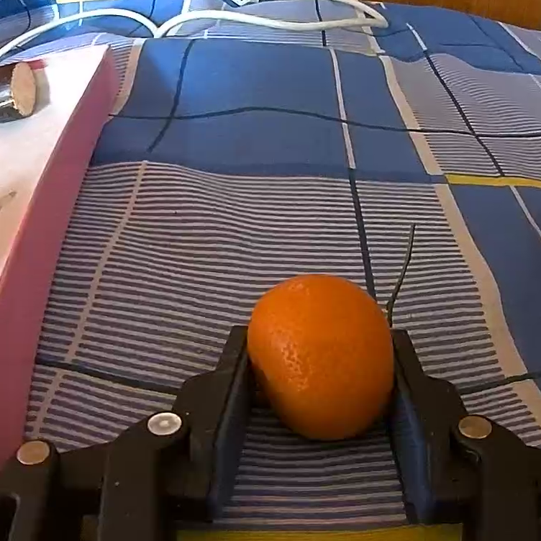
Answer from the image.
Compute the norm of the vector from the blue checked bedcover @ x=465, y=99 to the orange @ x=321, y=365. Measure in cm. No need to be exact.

approx. 23 cm

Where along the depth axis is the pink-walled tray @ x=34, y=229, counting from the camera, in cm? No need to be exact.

approx. 11 cm

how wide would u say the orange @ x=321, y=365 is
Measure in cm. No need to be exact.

approx. 3 cm

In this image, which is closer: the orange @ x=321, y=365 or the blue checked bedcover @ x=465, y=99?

the orange

